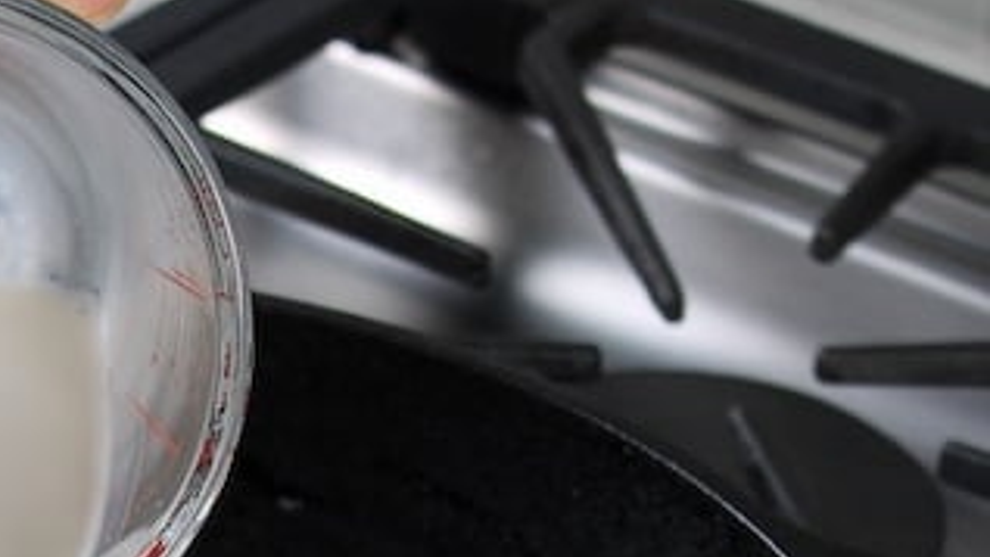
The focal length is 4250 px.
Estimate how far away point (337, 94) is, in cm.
103.5
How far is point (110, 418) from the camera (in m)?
0.77
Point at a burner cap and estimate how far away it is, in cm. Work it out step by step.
Location: (786, 458)
Edges: (602, 378), (944, 527)
Size in pixels = √((944 − 602)² + (527 − 378)²) = 373 px
Physical size ≈ 8.0 cm
Distance from the camera = focal length × physical size / size in pixels = 4250 × 8.0 / 373 = 91.2 cm
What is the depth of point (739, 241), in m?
0.99
